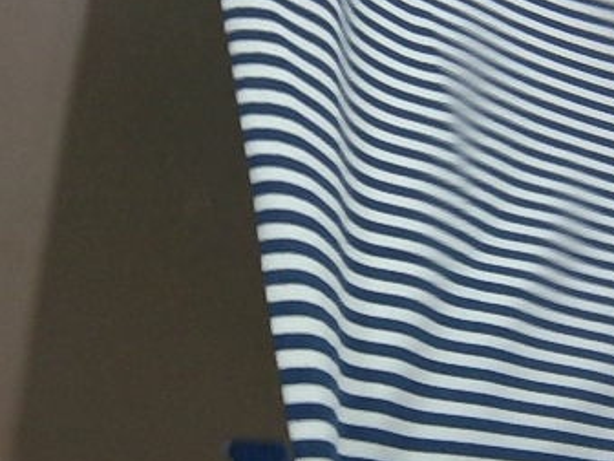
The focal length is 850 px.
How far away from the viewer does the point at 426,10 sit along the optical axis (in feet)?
0.93

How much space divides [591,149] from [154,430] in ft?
0.56

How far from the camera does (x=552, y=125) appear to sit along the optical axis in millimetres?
291

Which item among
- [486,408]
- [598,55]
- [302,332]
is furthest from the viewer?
[598,55]

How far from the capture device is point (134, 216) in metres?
0.26

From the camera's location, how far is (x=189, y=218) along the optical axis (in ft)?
0.87

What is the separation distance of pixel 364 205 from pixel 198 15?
0.08 meters

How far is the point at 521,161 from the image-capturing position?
0.927 ft

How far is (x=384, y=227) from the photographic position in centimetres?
25.1

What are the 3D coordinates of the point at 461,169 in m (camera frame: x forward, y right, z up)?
(0.271, 0.049, 0.019)

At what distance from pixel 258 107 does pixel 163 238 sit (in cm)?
8.4

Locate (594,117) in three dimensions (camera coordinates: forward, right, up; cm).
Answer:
(29.7, 9.9, 3.9)

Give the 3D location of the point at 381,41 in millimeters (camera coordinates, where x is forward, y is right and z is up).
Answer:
(274, 24, 61)

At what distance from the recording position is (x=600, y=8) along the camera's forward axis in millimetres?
306

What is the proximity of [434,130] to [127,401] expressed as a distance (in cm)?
12.7

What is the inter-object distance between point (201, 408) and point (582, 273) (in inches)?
5.02

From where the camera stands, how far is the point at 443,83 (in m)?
0.28

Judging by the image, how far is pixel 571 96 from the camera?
0.972 feet

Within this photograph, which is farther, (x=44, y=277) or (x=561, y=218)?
(x=561, y=218)

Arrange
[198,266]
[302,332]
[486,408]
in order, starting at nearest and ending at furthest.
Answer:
1. [302,332]
2. [486,408]
3. [198,266]

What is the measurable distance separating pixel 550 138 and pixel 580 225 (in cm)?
3.1

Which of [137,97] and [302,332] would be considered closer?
[302,332]

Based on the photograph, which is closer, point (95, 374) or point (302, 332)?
point (302, 332)
